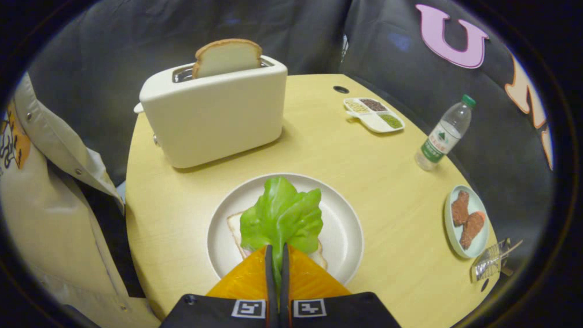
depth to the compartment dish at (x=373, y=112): 0.469 m
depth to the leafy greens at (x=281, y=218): 0.141 m
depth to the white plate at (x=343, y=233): 0.245 m
